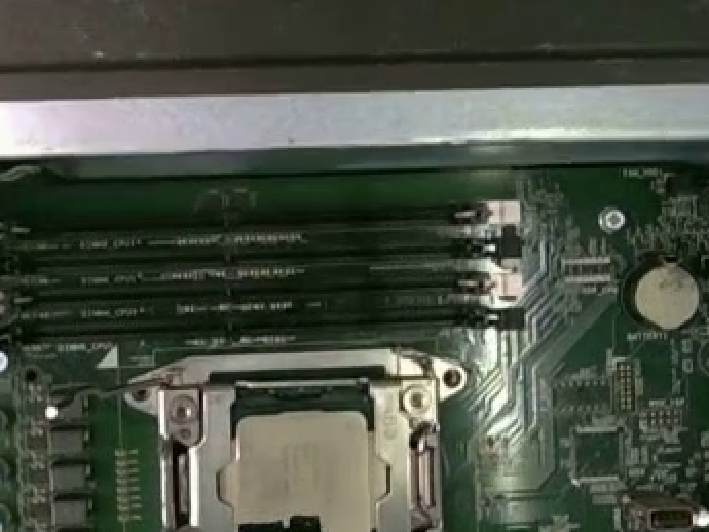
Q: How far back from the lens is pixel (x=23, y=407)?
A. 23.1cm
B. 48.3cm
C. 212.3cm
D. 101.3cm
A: A
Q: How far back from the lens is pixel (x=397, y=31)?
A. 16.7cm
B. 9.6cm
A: B
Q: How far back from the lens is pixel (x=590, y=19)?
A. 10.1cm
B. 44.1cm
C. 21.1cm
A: A
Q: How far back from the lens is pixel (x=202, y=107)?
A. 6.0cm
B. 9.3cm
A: B
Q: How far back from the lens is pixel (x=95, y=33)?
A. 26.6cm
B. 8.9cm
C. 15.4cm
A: B
